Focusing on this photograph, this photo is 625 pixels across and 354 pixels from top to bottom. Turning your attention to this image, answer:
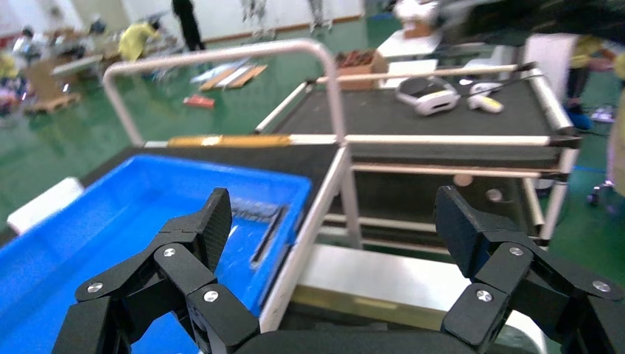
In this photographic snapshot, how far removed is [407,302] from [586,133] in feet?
8.348

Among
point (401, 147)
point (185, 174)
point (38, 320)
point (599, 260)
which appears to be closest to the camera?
point (38, 320)

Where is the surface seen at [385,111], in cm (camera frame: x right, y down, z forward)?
(30.0, -28.6, 132.5)

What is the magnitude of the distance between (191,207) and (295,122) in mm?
861

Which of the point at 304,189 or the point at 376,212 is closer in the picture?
the point at 304,189

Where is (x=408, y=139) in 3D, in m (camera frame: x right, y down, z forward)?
(0.300, -0.132, 1.007)

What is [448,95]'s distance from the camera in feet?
4.024

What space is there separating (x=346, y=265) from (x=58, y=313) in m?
0.492

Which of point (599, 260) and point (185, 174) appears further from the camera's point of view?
point (599, 260)

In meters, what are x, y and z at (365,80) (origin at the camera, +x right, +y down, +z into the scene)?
(0.260, -0.498, 1.582)

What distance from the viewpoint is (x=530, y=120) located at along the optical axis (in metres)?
1.081

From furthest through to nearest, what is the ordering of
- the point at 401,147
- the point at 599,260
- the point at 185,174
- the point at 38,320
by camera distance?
the point at 599,260
the point at 401,147
the point at 185,174
the point at 38,320

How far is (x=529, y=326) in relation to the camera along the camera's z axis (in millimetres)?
552

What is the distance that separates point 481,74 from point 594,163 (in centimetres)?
123.4

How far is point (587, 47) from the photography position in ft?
6.503

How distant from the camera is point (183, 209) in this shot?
22.77 inches

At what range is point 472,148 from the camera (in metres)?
0.988

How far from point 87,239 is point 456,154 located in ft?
3.147

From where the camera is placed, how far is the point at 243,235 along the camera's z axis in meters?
0.514

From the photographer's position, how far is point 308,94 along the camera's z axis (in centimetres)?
162.1

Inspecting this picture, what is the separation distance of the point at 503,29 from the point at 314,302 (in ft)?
1.797

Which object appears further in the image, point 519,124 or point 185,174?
point 519,124

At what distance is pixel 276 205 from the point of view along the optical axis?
54.3 centimetres
